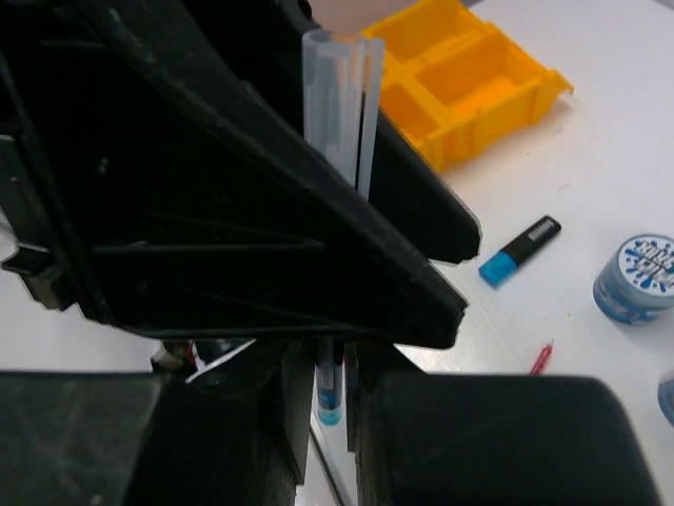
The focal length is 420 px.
### How far is the thin red pen @ (542, 357) from where the picture was taken? [cm] Use a full sentence.
Relative to the camera, the thin red pen @ (542, 357) sits at a depth of 40.1 cm.

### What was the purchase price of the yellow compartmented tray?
The price of the tray cannot be determined from the photo.

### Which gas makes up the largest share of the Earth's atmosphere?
Nitrogen

### Find the depth of the spot at pixel (239, 144). [cm] Use a full sentence.
Judging by eye, the spot at pixel (239, 144) is 7.4 cm from the camera.

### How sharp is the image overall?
Somewhat soft and slightly blurry

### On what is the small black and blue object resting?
It is resting on a white surface.

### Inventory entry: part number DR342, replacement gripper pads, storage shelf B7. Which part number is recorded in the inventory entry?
DR342

